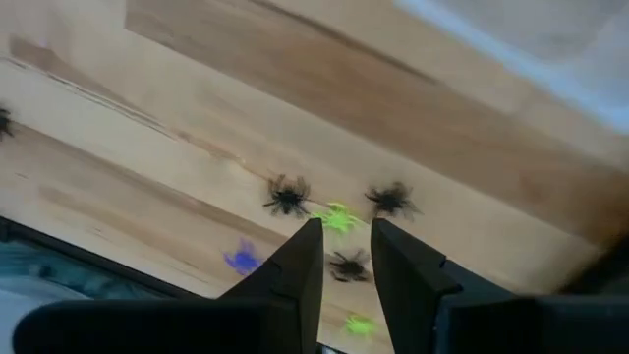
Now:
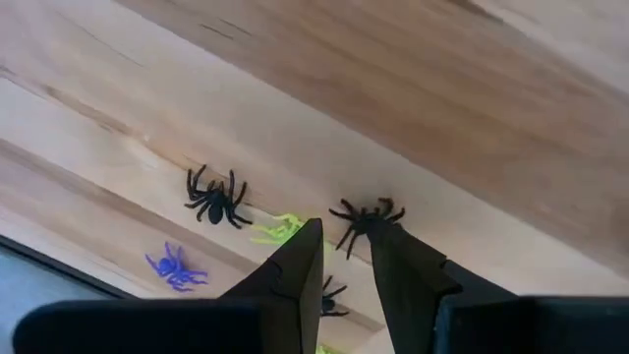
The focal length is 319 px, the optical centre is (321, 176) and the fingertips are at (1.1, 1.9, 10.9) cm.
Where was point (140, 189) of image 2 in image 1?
[230, 198]
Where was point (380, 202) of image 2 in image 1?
[395, 185]
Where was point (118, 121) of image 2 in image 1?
[226, 151]
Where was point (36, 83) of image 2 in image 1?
[176, 131]
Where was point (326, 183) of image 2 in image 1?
[360, 176]
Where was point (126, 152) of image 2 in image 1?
[226, 172]
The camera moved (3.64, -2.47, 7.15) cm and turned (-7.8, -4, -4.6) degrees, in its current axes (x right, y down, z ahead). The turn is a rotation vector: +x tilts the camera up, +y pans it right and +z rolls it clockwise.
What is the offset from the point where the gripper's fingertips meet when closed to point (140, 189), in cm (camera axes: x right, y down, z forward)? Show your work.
In image 1: (230, 198)
Lens distortion: small
Corrected for the turn = (230, 198) rotated by (7.8, 4, 4.6) degrees = (254, 148)
Parallax in x = 254 - 140 = 114 px
Pixels from centre = 254 - 321 = -67 px
Depth = (focal length · move right - pixels from centre · move ahead) / parallax = (319 · 3.64 - (-67) · 7.15) / 114 = (1161.16 - (-479.05)) / 114 = 1640.21 / 114 = 14.4 cm
Right of the camera = (x - centre x) · depth / focal length = (140 - 321) · 14.4 / 319 = -8.2 cm
Down from the camera = (y - centre y) · depth / focal length = (189 - 176) · 14.4 / 319 = 0.6 cm
From the fingertips = (right, down, depth) - fingertips = (-8.2, 0.6, 14.4) - (1.1, 1.9, 10.9) = (-9.3, -1.3, 3.5) cm
Between the fingers? no
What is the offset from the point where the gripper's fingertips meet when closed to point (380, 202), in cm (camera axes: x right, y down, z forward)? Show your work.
In image 1: (395, 185)
Lens distortion: small
Corrected for the turn = (395, 185) rotated by (7.8, 4, 4.6) degrees = (420, 148)
Parallax in y = 148 - 202 = -54 px
Pixels from centre = 148 - 176 = -28 px
Depth = (focal length · move down - pixels from centre · move ahead) / parallax = (319 · (-2.47) - (-28) · 7.15) / (-54) = (-787.93 - (-200.2)) / (-54) = -587.73 / (-54) = 10.9 cm
Right of the camera = (x - centre x) · depth / focal length = (380 - 321) · 10.9 / 319 = 2.0 cm
Down from the camera = (y - centre y) · depth / focal length = (202 - 176) · 10.9 / 319 = 0.9 cm
From the fingertips = (right, down, depth) - fingertips = (2.0, 0.9, 10.9) - (1.1, 1.9, 10.9) = (0.9, -1.0, 0.0) cm
Between the fingers? yes
